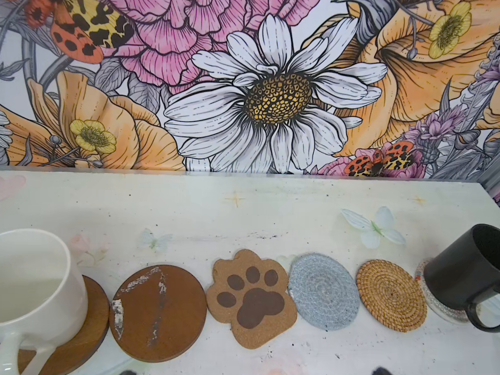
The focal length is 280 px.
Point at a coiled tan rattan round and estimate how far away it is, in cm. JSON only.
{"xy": [390, 292], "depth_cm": 41.7}
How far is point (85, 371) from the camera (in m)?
0.290
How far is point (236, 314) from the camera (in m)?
0.349
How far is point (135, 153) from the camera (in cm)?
46.6
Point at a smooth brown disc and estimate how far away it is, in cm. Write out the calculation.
Pixel: (159, 307)
Opposite edges: (133, 274), (184, 351)
Span in pixels = √((184 - 133)² + (351 - 274)²) = 92 px
Real span ≈ 10.9 cm
Distance = focal length · real span / span in pixels = 280 · 10.9 / 92 = 33.2 cm
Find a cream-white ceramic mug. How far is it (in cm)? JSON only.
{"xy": [3, 271], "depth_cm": 25.0}
